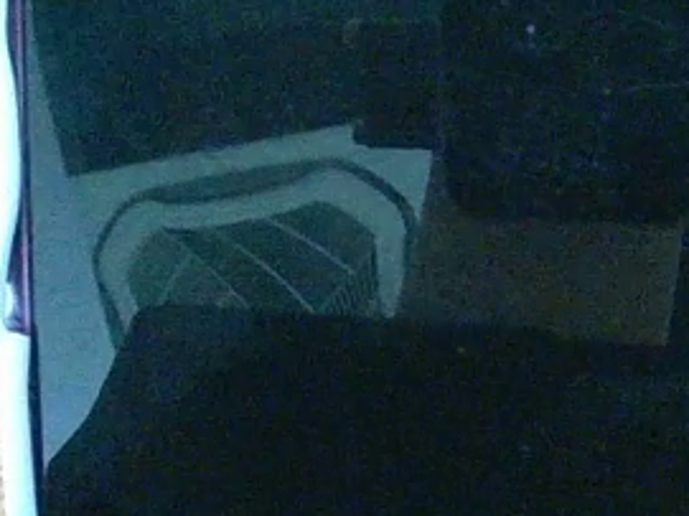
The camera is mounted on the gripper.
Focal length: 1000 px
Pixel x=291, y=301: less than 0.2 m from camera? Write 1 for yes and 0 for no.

1

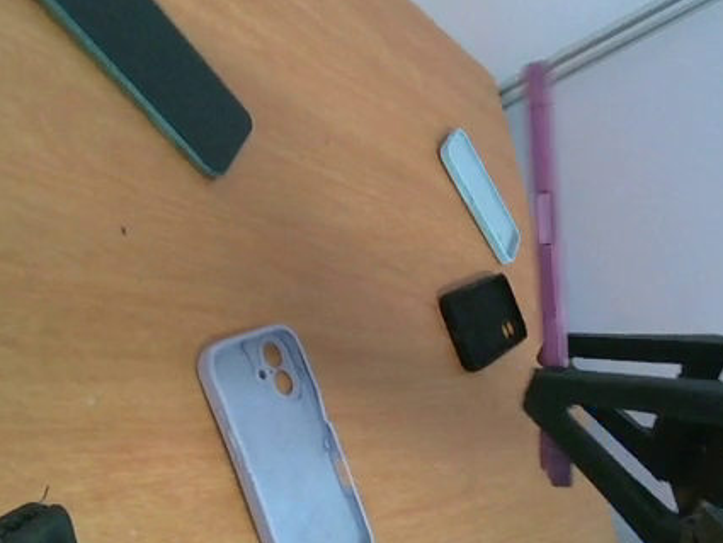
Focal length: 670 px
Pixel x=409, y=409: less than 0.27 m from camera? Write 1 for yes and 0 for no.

0

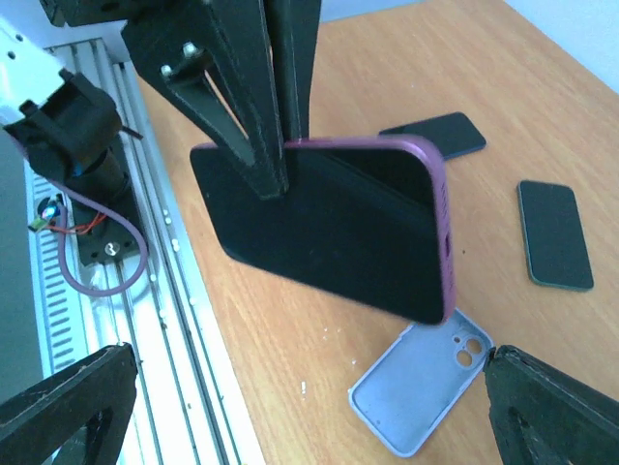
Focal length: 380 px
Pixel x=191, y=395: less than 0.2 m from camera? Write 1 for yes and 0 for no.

0

